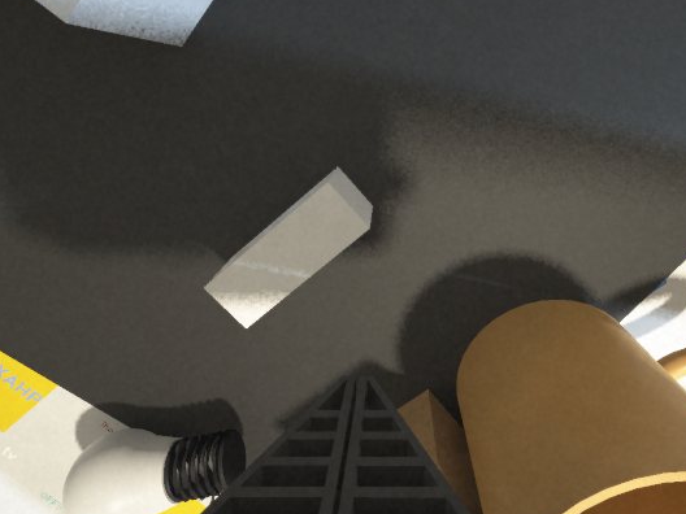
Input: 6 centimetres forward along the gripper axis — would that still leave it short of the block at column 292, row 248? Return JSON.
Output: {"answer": false}
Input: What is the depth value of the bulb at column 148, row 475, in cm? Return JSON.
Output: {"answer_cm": 18.7}
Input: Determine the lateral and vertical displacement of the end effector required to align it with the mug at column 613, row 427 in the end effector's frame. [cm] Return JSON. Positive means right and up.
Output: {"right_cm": 7.3, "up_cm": -1.3}
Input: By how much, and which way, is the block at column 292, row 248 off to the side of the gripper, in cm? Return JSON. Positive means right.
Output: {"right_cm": -2.6}
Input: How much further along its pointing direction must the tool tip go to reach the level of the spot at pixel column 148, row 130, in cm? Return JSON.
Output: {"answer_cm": 7.7}
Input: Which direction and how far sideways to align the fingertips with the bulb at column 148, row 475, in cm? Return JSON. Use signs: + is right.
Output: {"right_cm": -9.3}
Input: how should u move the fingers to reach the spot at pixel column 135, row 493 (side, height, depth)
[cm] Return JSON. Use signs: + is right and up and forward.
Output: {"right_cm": -9.7, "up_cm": -8.2, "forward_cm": 3.8}
